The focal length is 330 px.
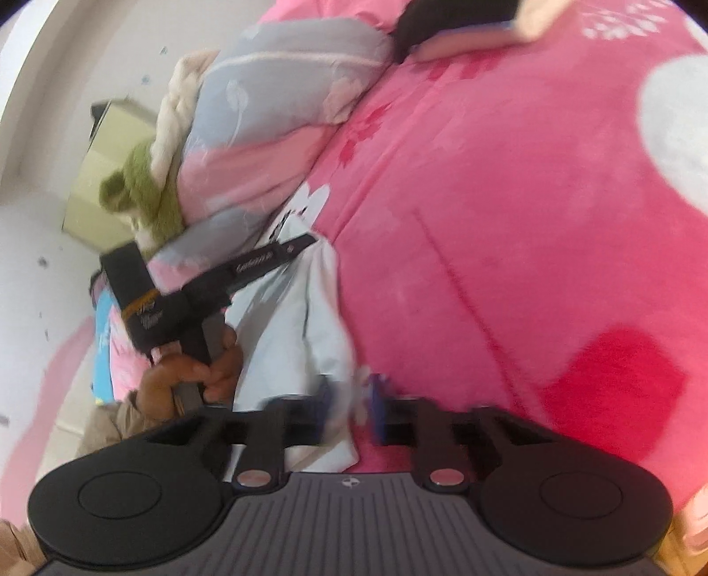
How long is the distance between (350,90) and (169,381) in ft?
1.631

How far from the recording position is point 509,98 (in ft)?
0.594

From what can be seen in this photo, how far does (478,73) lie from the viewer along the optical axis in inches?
9.31

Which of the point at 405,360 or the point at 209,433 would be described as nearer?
the point at 209,433

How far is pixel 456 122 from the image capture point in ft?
0.747

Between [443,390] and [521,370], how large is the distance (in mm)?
36

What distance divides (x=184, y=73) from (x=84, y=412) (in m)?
1.436

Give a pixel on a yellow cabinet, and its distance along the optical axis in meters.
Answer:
(89, 186), 1.686 meters

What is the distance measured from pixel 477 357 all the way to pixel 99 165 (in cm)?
255.6

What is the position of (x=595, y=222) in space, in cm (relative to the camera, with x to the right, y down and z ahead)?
(9.6, -3.2, 10.1)

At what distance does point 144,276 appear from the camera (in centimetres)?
20.0

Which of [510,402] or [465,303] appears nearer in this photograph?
[510,402]

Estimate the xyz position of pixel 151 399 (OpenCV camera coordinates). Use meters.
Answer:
(-0.155, 0.074, 0.216)

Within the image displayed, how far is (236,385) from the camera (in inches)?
9.91

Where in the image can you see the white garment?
(292,328)

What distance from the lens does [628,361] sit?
2.95 inches

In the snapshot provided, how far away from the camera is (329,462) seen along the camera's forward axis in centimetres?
15.4

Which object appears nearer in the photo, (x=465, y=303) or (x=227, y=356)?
(x=465, y=303)

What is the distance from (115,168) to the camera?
1.713 metres
